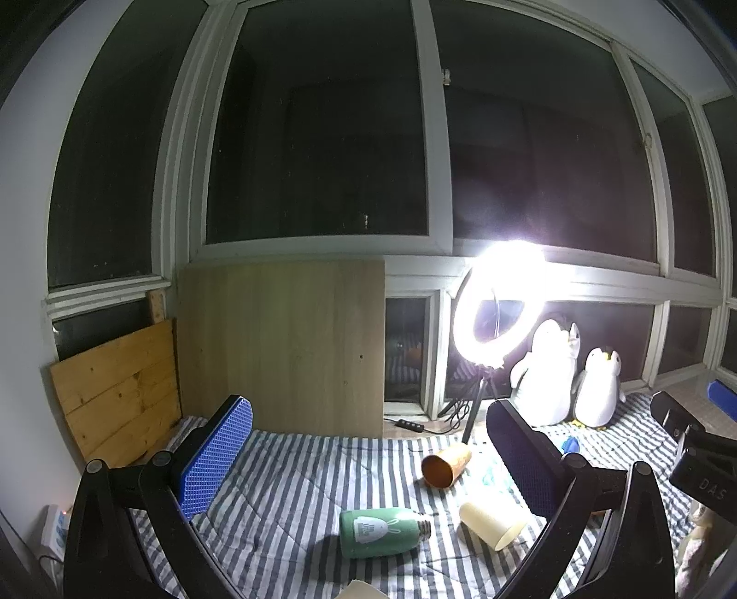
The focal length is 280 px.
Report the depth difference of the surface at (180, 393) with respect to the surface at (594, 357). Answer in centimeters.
8.6
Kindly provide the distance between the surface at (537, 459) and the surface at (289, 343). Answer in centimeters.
60.8
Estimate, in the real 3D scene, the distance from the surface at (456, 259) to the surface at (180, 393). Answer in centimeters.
80.3
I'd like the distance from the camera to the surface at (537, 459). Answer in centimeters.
6.9
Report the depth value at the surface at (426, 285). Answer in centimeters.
64.1
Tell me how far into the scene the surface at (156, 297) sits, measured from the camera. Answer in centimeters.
60.9
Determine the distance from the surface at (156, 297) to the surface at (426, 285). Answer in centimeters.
70.1
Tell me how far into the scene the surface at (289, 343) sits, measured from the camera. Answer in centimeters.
62.9
